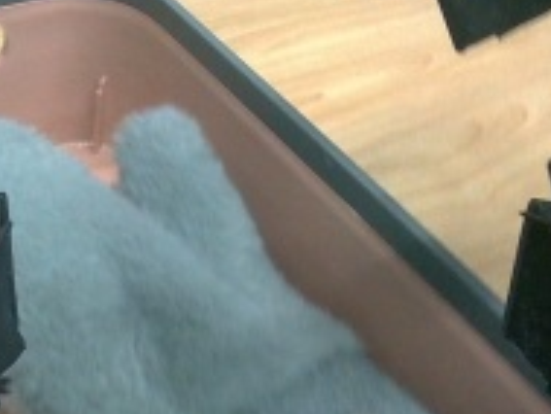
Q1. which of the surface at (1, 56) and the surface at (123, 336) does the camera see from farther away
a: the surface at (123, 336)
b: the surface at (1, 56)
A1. b

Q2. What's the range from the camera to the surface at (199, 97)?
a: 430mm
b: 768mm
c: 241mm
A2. c

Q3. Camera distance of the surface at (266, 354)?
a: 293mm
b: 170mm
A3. b

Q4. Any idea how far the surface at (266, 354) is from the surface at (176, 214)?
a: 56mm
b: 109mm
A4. a

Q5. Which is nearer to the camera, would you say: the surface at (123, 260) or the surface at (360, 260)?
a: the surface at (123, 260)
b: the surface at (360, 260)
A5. a

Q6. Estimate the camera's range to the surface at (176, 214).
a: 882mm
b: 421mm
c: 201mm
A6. c

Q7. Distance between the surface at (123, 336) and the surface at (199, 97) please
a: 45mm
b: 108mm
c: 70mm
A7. b

